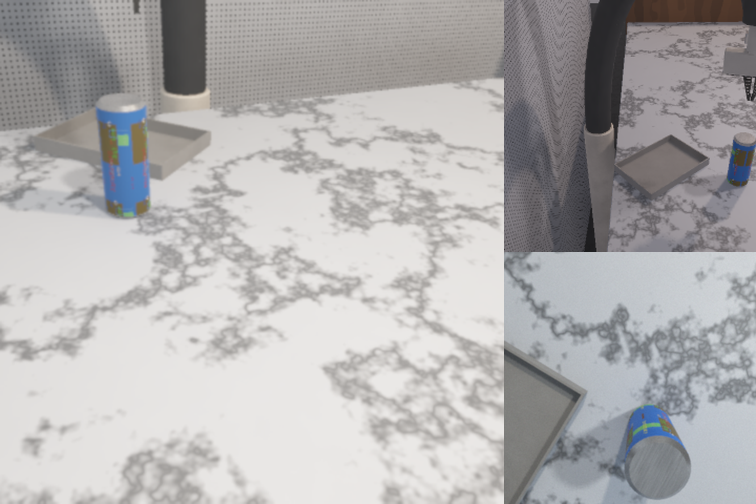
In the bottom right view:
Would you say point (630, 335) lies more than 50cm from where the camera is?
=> no
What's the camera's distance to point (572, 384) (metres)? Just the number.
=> 0.31
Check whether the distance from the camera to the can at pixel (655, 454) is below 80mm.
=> no
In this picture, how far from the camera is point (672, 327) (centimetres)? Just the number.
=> 32
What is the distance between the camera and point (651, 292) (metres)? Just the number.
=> 0.32
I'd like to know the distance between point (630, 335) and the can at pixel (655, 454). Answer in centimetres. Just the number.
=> 17
